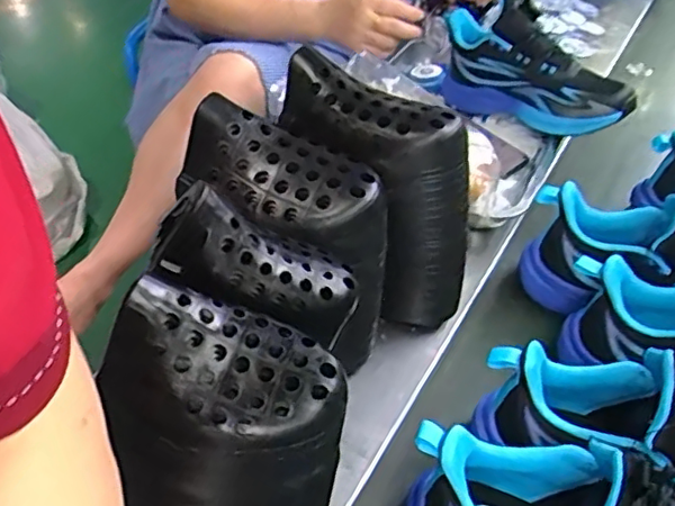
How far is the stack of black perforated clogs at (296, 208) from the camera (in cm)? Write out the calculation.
Opposite edges: (195, 111), (380, 307)
Physical size: about 21.4 cm
Size in pixels = sqrt((380 - 195)^2 + (307 - 111)^2) = 270 px
Focal length: about 660 px
Distance = focal length * physical size / size in pixels = 660 * 21.4 / 270 = 52.3 cm
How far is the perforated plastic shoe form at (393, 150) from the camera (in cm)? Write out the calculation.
Opposite edges: (305, 47), (450, 318)
Physical size: about 26.3 cm
Size in pixels = sqrt((450 - 305)^2 + (318 - 47)^2) = 307 px
Distance = focal length * physical size / size in pixels = 660 * 26.3 / 307 = 56.5 cm
